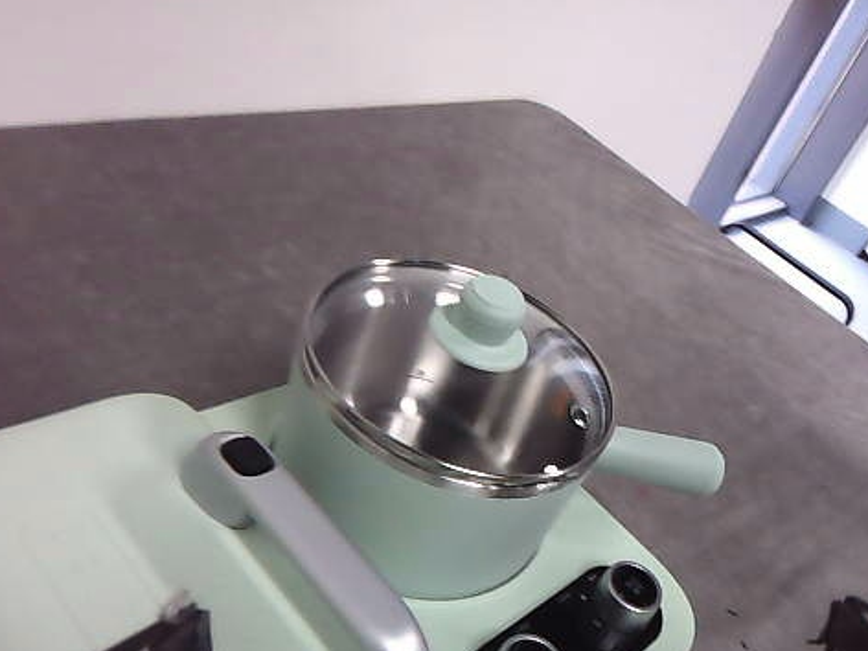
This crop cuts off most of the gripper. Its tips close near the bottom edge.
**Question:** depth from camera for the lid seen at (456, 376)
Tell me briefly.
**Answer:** 376 mm or so.

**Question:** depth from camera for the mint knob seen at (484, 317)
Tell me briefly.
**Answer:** 379 mm or so.

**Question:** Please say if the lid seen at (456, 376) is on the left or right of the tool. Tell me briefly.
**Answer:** Confirmed: left.

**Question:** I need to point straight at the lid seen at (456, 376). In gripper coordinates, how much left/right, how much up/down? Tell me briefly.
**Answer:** It's 30 mm to the left and 39 mm down.

